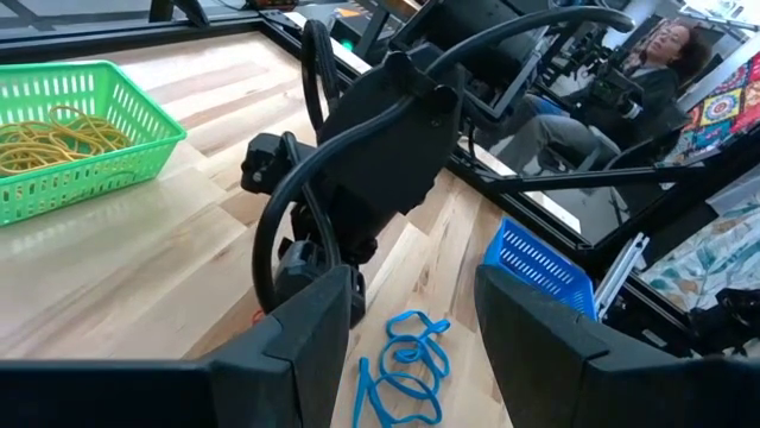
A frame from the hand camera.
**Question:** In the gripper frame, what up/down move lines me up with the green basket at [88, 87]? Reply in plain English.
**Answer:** The up/down move of the end effector in its own frame that lines it up with the green basket at [88, 87] is 4.8 centimetres up.

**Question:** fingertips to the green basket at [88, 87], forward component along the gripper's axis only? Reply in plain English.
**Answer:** The axial distance from the jaws to the green basket at [88, 87] is 27.5 centimetres.

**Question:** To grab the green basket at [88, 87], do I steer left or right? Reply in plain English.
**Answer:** In this image, the green basket at [88, 87] sits on the gripper's left.

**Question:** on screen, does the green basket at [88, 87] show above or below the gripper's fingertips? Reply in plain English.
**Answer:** The green basket at [88, 87] appears above the gripper's fingertips in the 2D image.

